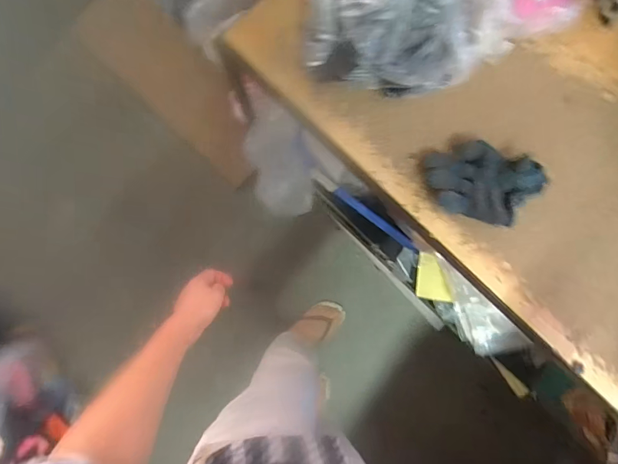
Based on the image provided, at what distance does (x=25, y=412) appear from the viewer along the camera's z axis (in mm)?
1016

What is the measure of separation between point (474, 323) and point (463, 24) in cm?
68.6

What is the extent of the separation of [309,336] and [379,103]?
75.1 cm

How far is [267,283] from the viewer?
115.9 cm

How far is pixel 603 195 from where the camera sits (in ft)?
1.813

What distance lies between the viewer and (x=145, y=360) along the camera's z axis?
372 millimetres

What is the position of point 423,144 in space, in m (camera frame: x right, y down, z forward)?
(0.156, -0.119, 0.548)

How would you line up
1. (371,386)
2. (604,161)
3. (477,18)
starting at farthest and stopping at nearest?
(371,386), (604,161), (477,18)

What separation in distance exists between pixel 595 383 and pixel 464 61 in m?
0.449

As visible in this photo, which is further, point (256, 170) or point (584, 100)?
point (256, 170)

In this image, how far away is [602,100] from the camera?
0.574m

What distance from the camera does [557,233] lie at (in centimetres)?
54.0

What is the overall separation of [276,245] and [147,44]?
0.923 metres

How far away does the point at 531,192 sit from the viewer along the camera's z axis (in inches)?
20.89

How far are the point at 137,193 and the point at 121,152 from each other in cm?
17.2

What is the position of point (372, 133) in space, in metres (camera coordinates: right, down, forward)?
(0.087, -0.136, 0.550)

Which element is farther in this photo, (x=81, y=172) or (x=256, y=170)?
(x=81, y=172)

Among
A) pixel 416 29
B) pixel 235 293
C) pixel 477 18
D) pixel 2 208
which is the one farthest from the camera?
pixel 2 208

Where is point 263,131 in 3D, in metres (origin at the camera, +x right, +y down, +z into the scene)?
(-0.100, -0.216, 0.848)

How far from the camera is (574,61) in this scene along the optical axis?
0.580 meters

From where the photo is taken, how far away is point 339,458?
0.447 meters

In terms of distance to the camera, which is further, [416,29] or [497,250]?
[497,250]

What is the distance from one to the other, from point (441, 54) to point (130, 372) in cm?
48.7
